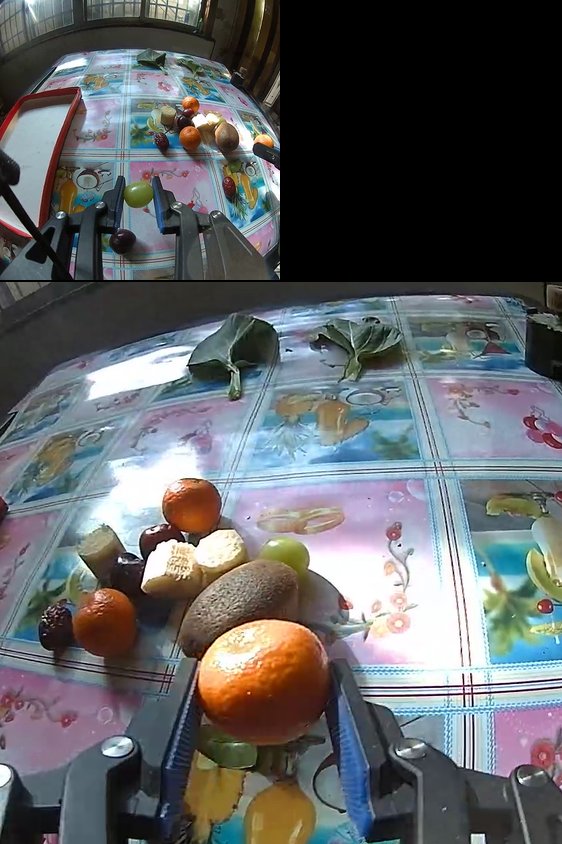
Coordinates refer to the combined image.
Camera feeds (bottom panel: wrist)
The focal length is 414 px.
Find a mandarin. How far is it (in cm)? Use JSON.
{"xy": [263, 681], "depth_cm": 9.9}
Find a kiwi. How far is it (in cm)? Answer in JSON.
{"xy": [241, 604], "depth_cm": 17.1}
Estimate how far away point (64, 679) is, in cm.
21.6
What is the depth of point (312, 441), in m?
0.299
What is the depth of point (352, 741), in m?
0.084
